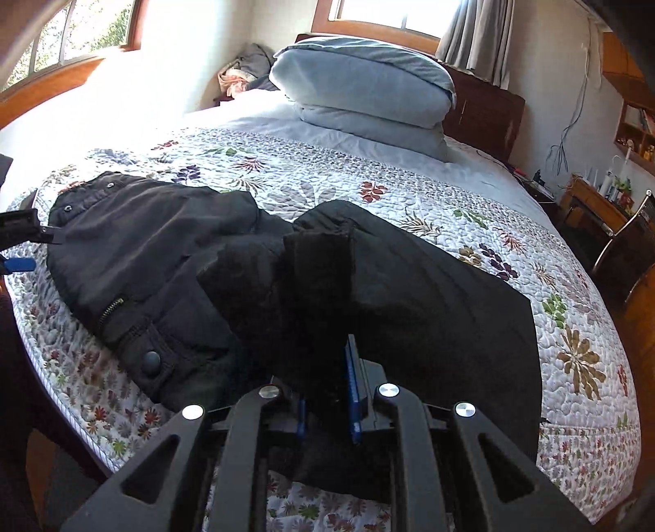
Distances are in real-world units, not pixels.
direct distance point column 285, row 89–point column 515, row 124: 162.4 cm
folded pale-blue duvet in view: yes
